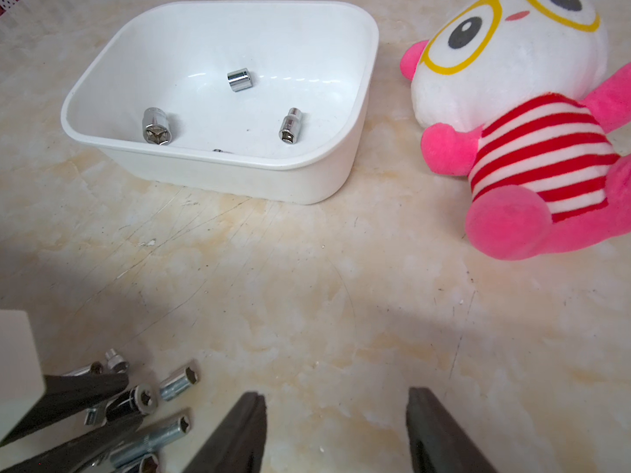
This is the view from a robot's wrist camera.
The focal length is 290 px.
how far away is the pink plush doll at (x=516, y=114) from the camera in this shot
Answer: About 17.3 cm
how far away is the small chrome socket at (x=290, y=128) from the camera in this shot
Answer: About 26.5 cm
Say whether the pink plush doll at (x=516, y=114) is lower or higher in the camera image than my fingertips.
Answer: Higher
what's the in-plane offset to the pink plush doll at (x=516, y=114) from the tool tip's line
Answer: Right 10.8 cm, up 7.6 cm
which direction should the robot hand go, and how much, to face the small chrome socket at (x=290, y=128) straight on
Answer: Left 3.9 cm, up 5.9 cm
